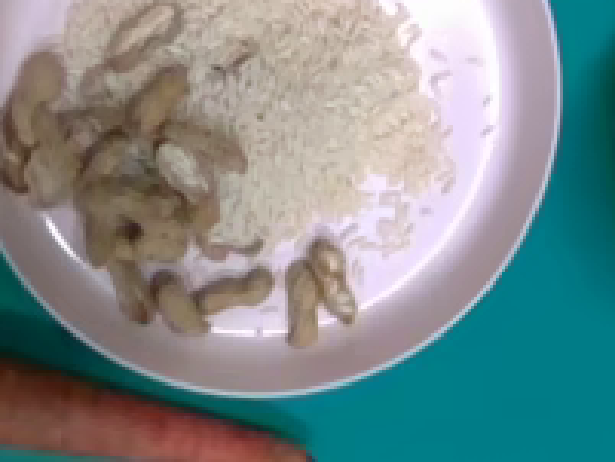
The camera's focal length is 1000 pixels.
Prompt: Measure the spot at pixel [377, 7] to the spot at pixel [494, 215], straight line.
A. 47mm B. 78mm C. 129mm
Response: B

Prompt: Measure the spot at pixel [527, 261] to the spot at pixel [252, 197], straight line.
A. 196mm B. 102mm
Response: B

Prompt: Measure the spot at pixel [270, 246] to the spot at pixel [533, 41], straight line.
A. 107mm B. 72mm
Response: A

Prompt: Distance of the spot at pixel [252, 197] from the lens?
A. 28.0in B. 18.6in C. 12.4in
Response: C

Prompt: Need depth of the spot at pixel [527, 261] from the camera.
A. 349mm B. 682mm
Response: A

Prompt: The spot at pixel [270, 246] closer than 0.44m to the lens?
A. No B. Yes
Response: B

